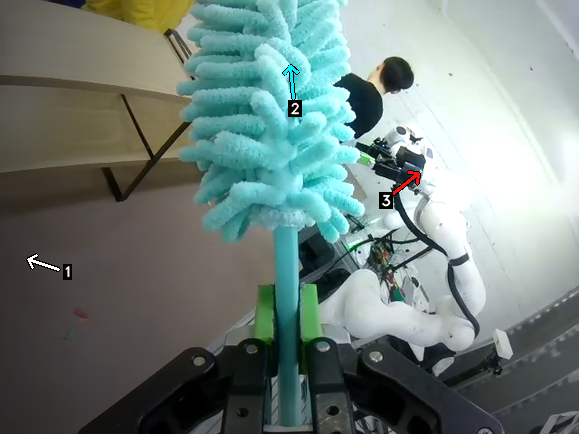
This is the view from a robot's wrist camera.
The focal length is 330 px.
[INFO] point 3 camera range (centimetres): 75.9
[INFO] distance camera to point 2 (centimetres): 11.2
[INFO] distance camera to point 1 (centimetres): 45.8
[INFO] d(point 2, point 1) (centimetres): 60.1
